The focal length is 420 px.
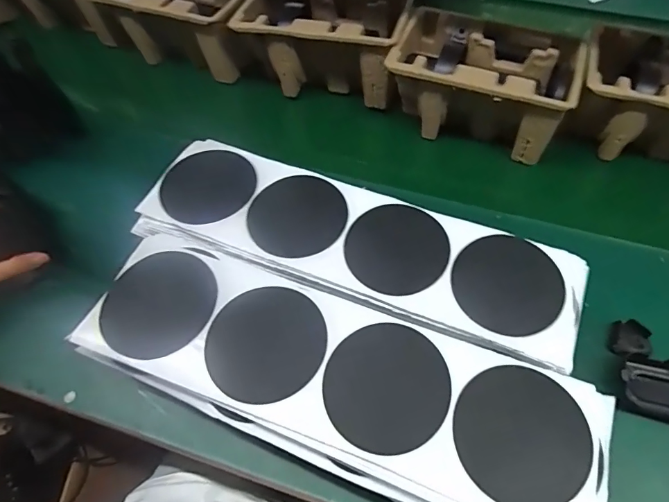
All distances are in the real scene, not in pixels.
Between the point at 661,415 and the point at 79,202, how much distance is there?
0.688 m

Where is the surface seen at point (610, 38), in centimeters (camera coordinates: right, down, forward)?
(35.1, -27.0, 51.0)

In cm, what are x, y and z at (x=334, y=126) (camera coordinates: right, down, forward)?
(0.2, -19.6, 66.8)

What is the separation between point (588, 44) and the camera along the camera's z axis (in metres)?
0.505

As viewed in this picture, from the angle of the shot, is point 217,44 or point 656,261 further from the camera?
point 217,44

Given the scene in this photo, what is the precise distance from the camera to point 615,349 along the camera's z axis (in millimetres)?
394

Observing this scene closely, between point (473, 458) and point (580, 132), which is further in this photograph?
point (580, 132)

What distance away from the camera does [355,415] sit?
0.306 m

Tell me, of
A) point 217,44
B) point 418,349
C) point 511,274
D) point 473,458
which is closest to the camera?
point 473,458

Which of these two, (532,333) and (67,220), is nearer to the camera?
(532,333)

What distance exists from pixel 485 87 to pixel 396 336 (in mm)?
320

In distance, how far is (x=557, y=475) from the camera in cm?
27.5

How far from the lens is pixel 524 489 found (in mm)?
275

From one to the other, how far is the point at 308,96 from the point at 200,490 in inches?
21.29

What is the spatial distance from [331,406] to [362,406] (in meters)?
0.023

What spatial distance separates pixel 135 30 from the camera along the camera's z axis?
0.662 metres

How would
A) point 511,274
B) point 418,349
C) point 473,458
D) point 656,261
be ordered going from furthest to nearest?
point 656,261 → point 511,274 → point 418,349 → point 473,458

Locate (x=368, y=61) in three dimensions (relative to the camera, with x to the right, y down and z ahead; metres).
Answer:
(0.045, -0.247, 0.550)

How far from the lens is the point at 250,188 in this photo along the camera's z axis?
0.431 meters

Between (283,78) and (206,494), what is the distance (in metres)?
0.535

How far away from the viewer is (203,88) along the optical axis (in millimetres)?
711

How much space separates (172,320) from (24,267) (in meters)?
0.226

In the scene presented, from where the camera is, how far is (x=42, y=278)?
1.618 ft
